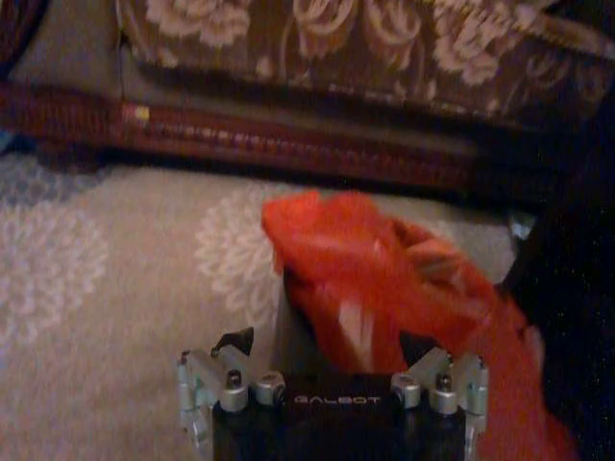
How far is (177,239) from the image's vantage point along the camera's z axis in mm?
703

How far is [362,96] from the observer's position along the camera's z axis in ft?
2.39

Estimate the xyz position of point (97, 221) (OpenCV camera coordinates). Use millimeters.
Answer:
(-476, -20, 690)

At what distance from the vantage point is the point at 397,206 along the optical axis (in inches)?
40.08

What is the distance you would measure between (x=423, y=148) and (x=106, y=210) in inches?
33.27

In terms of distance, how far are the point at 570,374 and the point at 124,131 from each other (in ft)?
3.27

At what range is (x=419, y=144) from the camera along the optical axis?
36.02 inches

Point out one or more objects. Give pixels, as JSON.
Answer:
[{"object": "crumpled bag", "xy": [375, 279]}]

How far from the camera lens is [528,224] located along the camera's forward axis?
111.9cm

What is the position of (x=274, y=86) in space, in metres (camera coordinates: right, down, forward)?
(-0.091, -0.266, 0.755)

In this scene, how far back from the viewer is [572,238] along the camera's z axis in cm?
57.8

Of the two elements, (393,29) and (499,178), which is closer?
(393,29)

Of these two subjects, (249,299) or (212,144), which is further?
(212,144)

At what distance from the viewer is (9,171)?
73.4 cm

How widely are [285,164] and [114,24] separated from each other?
43.7 cm

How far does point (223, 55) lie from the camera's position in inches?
24.98

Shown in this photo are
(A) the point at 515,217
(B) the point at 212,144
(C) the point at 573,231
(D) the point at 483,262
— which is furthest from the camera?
(A) the point at 515,217

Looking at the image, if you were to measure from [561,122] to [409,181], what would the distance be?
429 mm
